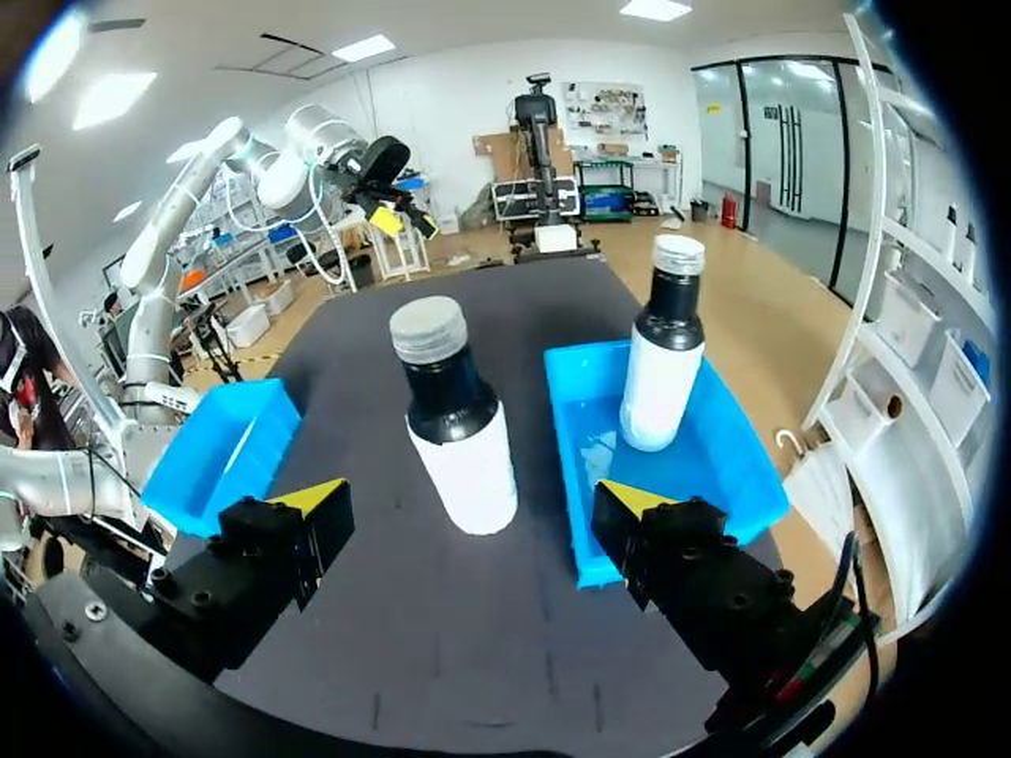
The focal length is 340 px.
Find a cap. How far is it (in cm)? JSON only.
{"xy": [430, 324], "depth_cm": 16.5}
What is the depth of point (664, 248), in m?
0.202
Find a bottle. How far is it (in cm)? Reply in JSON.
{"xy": [458, 430], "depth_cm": 19.2}
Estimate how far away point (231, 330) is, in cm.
228.7
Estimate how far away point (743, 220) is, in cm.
285.5
